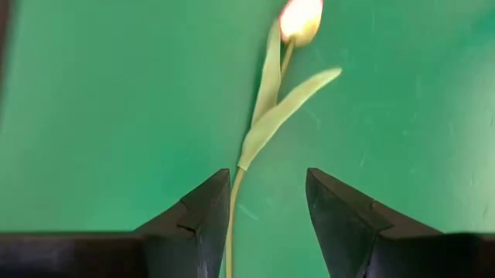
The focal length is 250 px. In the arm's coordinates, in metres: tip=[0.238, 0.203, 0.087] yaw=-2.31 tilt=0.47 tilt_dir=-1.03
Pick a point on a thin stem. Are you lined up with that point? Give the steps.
Thin stem: at (241, 172)
Spot straight below the gripper: (242, 170)
Offset right in the picture ≈ -0.001 m
Offset up in the picture ≈ -0.002 m
Picture right, in the arm's axes = (cos(yaw), sin(yaw)) = (cos(-2.31), sin(-2.31)) = (-0.674, -0.739)
Picture up, in the arm's axes = (-sin(yaw), cos(yaw)) = (0.739, -0.674)
Move = offset right · picture right + offset up · picture up = -0.001 · (-0.674, -0.739) + (-0.002) · (0.739, -0.674) = (-0.001, 0.002) m
New position = tip + move = (0.238, 0.203) + (-0.001, 0.002) = (0.237, 0.205) m
Length of the move = √((-0.001)² + 0.002²) = 0.002 m
Lined up (within 0.02 m)? 0.002 < 0.02, so yes
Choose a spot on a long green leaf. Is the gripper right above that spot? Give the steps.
Long green leaf: at (261, 131)
Spot straight below the gripper: (242, 170)
Offset right in the picture ≈ 0.015 m
Offset up in the picture ≈ 0.031 m
Picture right, in the arm's axes = (cos(yaw), sin(yaw)) = (cos(-2.31), sin(-2.31)) = (-0.674, -0.739)
Picture up, in the arm's axes = (-sin(yaw), cos(yaw)) = (0.739, -0.674)
Move = offset right · picture right + offset up · picture up = 0.015 · (-0.674, -0.739) + 0.031 · (0.739, -0.674) = (0.013, -0.032) m
New position = tip + move = (0.238, 0.203) + (0.013, -0.032) = (0.251, 0.171) m
Length of the move = √(0.013² + (-0.032)²) = 0.035 m
Lined up (within 0.02 m)? 0.035 ≥ 0.02, so no
